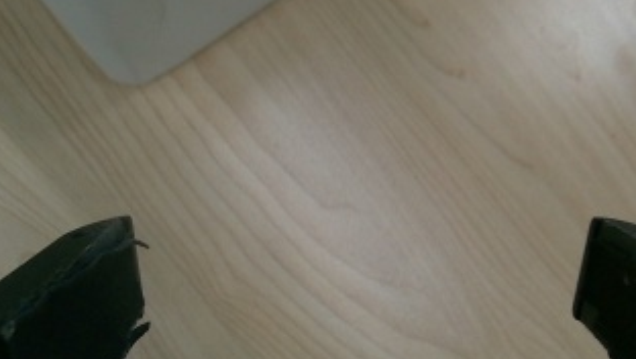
Now find how far the surface at 70,125 is from the surface at 74,172. (in metres) Answer in JSON. -> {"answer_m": 0.021}
The surface at 590,54: more than 0.2 m from the lens or not? Answer in JSON. -> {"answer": true}
how far away is the surface at 333,266 from the camera in this shot
(in metres) Answer in JSON. -> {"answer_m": 0.215}
Is the surface at 510,92 or the surface at 51,156 the nearer one? Answer in JSON. -> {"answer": "surface at 51,156"}
Where along the depth axis is the surface at 70,125, counting from the camera in metres? Answer in JSON. -> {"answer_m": 0.196}
Measure the surface at 510,92 to the surface at 321,64, straight line. (in metres) Answer in JSON. -> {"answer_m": 0.109}
